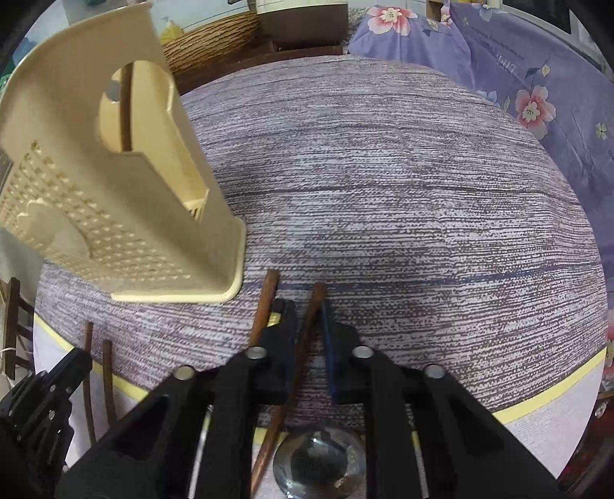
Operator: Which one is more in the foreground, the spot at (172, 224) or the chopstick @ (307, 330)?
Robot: The spot at (172, 224).
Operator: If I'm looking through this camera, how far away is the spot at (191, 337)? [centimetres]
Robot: About 12.8 cm.
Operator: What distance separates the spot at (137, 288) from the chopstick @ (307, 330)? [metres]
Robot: About 0.115 m.
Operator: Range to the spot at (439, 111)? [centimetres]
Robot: About 20.9 cm.
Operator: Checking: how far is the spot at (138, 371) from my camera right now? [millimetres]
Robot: About 118 mm.
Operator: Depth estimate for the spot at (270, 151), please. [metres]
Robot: About 0.203 m.
